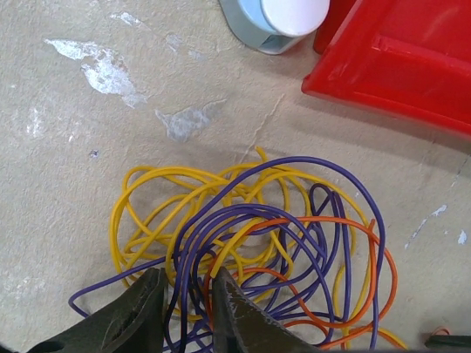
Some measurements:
The gripper needs to line up with the red plastic bin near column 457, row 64; what side-to-side move does that take in cm?
right by 9.6
What forward distance along the approach axis separates the fingertips from the red plastic bin in cm? Leave out the unit.
4.5
